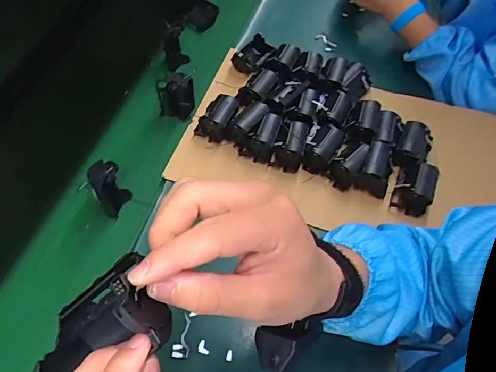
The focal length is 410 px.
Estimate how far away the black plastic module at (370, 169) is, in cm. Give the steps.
Edges: (389, 144), (368, 193)
True size ≈ 7.5 cm
Size in pixels = √((389 - 368)² + (193 - 144)²) = 53 px
Distance from the camera = focal length · true size / size in pixels = 410 · 7.5 / 53 = 58.0 cm
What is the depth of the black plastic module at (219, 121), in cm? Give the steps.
Edges: (232, 96), (209, 141)
True size ≈ 7.7 cm
Size in pixels = √((232 - 209)² + (141 - 96)²) = 51 px
Distance from the camera = focal length · true size / size in pixels = 410 · 7.7 / 51 = 61.9 cm
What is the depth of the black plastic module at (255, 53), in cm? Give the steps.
Edges: (265, 40), (235, 69)
True size ≈ 7.0 cm
Size in pixels = √((265 - 235)² + (69 - 40)²) = 42 px
Distance from the camera = focal length · true size / size in pixels = 410 · 7.0 / 42 = 68.3 cm
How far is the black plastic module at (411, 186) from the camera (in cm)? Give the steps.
Edges: (424, 162), (407, 215)
True size ≈ 7.7 cm
Size in pixels = √((424 - 407)² + (215 - 162)²) = 56 px
Distance from the camera = focal length · true size / size in pixels = 410 · 7.7 / 56 = 56.4 cm
